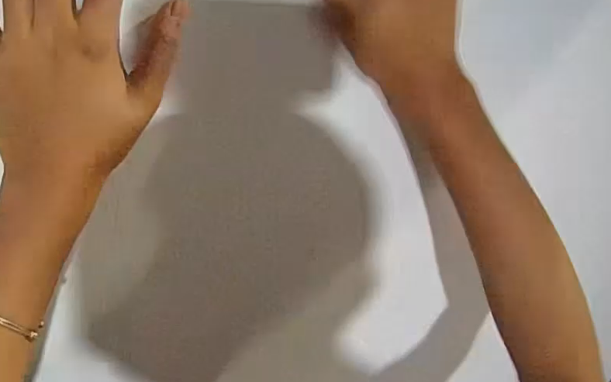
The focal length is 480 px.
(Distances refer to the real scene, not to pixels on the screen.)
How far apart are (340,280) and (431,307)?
12.6cm

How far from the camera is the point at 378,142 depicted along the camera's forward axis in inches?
12.55

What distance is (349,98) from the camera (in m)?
0.295

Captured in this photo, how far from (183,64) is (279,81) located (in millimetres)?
57

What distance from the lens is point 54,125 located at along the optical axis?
203mm

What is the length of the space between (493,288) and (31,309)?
11.17 inches

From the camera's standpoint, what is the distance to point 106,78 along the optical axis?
21.2cm

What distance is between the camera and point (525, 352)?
293 millimetres

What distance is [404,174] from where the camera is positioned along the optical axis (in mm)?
342

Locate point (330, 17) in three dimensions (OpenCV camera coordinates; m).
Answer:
(0.018, -0.101, 0.269)

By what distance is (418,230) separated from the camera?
0.379m

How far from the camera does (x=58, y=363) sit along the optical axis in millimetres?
321

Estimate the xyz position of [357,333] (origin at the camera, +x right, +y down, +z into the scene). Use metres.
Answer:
(0.052, 0.128, 0.422)

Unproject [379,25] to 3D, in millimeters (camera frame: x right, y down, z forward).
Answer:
(44, -89, 249)

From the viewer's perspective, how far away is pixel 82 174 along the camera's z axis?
21.4 cm

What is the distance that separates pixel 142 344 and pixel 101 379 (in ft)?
0.183
